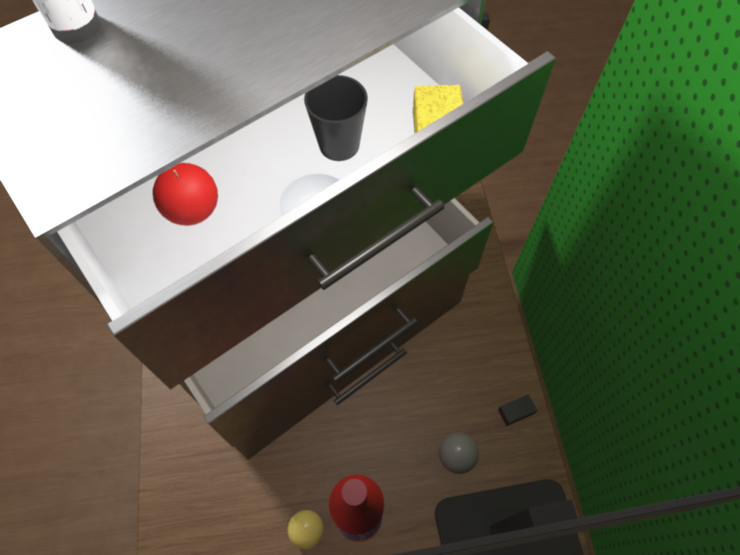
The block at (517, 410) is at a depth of 103.0 cm.
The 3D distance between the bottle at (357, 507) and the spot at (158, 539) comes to 42.6 cm.
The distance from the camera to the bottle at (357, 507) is 72.6 cm.
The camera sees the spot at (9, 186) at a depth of 50.7 cm.
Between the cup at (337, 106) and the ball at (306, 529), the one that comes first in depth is the cup.
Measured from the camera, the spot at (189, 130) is 53.5 cm away.
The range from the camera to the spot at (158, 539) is 95.8 cm.
